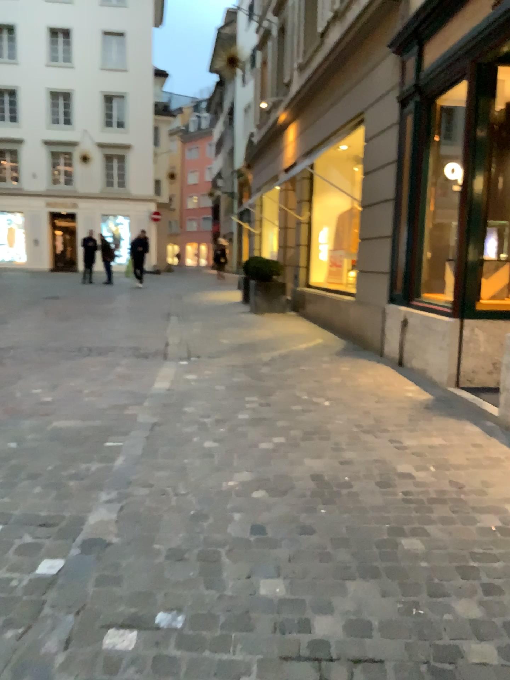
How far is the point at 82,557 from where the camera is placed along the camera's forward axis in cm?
219

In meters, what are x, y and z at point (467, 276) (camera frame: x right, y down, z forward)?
(1.79, -0.47, 4.77)

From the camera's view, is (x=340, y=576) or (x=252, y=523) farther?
(x=252, y=523)

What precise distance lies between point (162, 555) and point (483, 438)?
237cm

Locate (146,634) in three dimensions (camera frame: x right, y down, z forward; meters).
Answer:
(-0.34, 0.94, 1.78)

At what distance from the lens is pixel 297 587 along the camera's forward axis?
81.3 inches

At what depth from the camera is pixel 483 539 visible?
2.41 m

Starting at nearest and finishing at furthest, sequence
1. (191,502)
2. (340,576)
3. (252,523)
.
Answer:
(340,576), (252,523), (191,502)

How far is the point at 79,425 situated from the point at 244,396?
1.39 m

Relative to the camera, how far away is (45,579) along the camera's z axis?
6.69 ft

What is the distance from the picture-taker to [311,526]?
2.52 metres

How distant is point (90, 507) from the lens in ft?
8.55

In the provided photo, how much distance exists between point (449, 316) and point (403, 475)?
2.29 meters

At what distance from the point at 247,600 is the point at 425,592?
640 millimetres

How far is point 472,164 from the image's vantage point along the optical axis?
468 cm

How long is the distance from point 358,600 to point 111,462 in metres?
1.66

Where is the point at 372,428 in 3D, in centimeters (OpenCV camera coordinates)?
(80, 65, 389)

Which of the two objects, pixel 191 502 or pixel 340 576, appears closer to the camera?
pixel 340 576

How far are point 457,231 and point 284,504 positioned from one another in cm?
312

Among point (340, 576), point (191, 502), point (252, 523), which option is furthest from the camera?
point (191, 502)

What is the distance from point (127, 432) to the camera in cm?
366

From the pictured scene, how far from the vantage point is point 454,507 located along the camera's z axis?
106 inches
